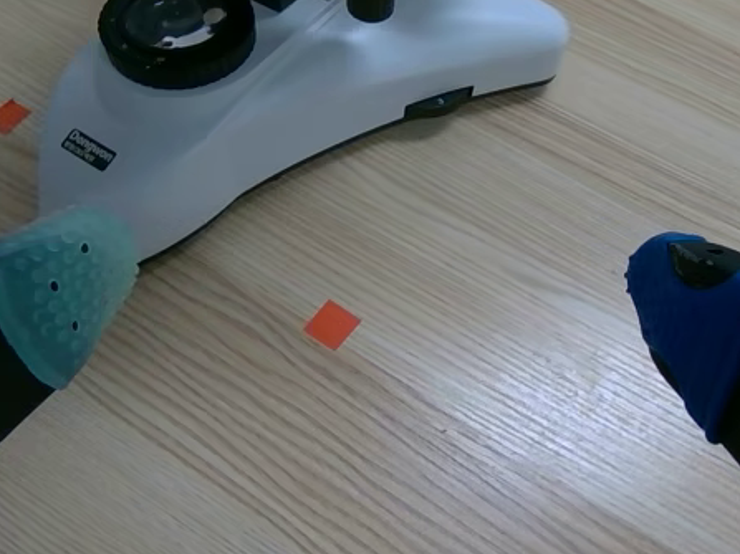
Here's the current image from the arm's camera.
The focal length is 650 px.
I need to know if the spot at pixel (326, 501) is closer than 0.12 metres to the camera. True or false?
False.

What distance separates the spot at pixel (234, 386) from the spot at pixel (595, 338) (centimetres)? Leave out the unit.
17.0

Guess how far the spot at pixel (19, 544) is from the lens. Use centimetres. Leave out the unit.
26.4

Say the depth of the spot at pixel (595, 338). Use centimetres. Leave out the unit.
31.0

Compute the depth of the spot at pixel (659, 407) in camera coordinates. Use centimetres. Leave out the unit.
29.4

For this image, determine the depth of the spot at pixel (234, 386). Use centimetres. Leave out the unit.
29.4

